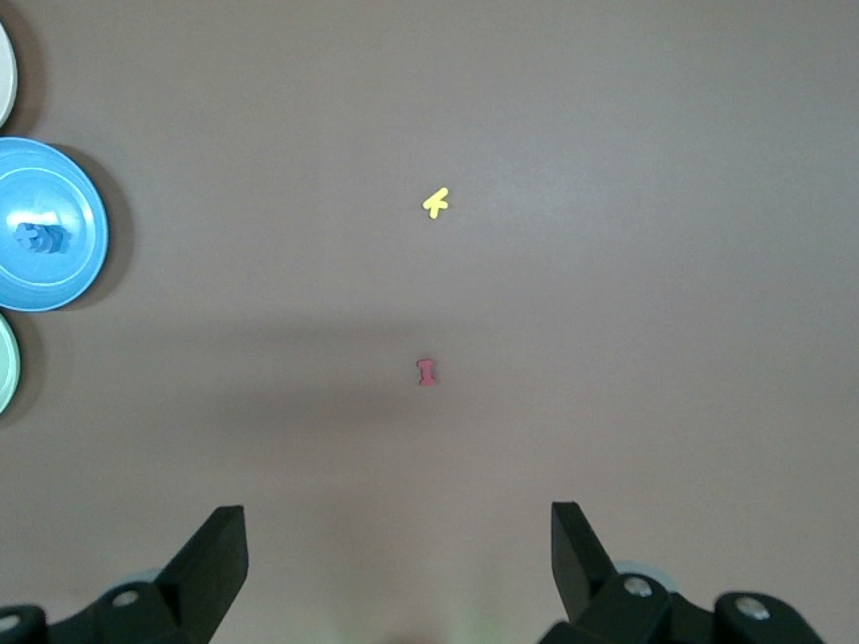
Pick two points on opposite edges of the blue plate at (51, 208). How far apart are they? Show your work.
Real span ~ 18.3 cm
Edge pixels: (53, 149), (53, 307)
Span in the image = 307 - 149 = 158 px
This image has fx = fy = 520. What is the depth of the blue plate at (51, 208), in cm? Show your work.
Depth = focal length * real span / span in the image = 520 * 18.3 / 158 = 60.2 cm
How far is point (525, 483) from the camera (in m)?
0.654
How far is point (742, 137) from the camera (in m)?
0.584
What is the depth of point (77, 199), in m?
0.610
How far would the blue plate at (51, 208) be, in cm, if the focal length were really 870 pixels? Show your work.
Depth = focal length * real span / span in the image = 870 * 18.3 / 158 = 100.8 cm
